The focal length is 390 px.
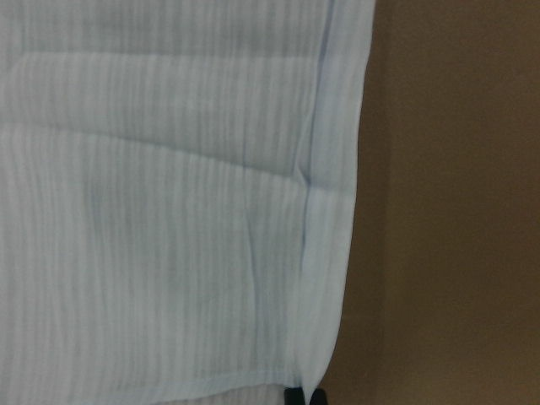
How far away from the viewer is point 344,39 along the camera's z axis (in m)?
0.139

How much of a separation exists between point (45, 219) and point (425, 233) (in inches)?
5.80

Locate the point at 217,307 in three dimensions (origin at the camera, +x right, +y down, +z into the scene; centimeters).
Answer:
(-2.1, 4.2, 15.6)

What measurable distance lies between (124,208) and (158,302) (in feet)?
0.130

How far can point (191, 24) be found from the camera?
14.1 cm

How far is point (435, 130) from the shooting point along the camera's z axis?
143mm

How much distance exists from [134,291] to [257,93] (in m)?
0.091

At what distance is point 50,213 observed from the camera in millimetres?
153

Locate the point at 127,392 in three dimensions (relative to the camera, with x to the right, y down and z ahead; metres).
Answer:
(-0.060, 0.080, 0.163)

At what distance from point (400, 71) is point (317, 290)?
3.44 inches

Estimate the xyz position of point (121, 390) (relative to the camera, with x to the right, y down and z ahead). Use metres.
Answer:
(-0.063, 0.079, 0.163)

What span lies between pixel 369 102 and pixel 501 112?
0.048m

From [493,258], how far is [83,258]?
0.523ft

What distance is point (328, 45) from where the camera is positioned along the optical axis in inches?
5.49

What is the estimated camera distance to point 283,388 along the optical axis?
0.160m

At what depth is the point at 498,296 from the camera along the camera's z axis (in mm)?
150

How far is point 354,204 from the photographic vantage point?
147mm

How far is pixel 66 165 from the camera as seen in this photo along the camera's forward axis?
15.0 cm
